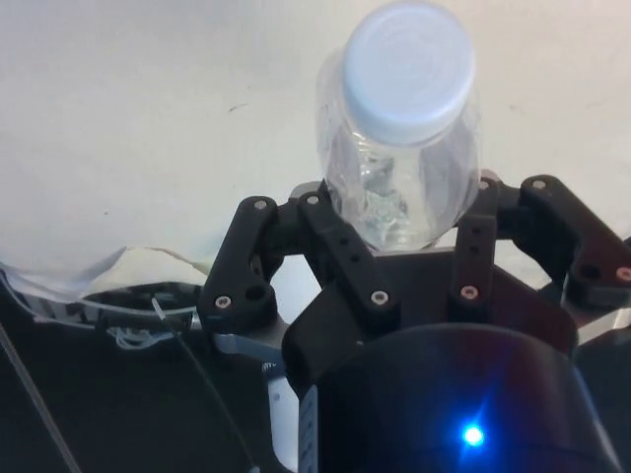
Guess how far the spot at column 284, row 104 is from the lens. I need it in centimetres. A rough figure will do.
Close to 46 cm.
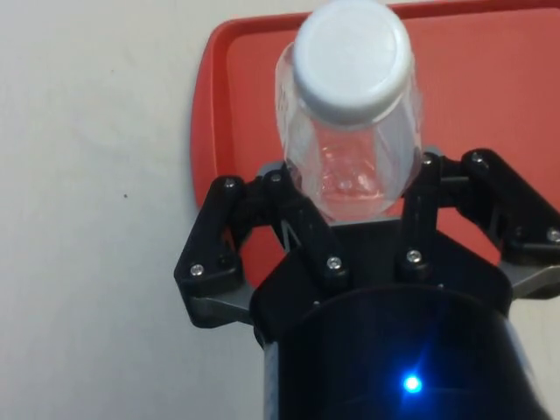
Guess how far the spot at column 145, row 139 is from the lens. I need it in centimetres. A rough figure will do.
Close to 50 cm.
